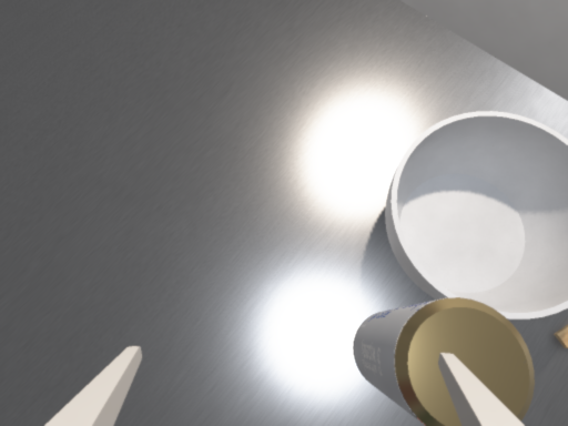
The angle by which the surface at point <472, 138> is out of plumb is 11 degrees.
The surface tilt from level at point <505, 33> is 90 degrees.
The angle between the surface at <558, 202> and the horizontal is 75 degrees.
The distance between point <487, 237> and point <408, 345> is 18 centimetres.
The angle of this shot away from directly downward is 17 degrees.
